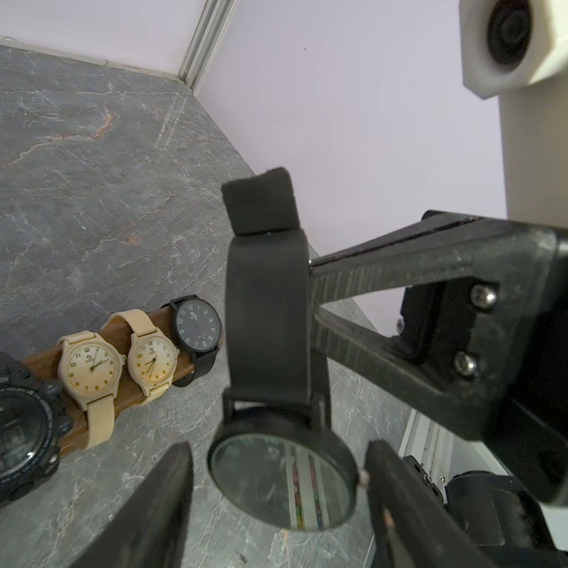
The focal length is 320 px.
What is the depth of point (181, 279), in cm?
37.1
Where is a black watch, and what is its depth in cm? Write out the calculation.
Position in the image: (279, 479)
Edge pixels: (232, 239), (296, 530)
Size in pixels = √((296 − 232)² + (530 − 239)²) = 298 px
Real size ≈ 7.4 cm
Depth = focal length × real size / size in pixels = 320 × 7.4 / 298 = 7.9 cm
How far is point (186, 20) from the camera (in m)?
0.598
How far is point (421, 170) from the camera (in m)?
0.502
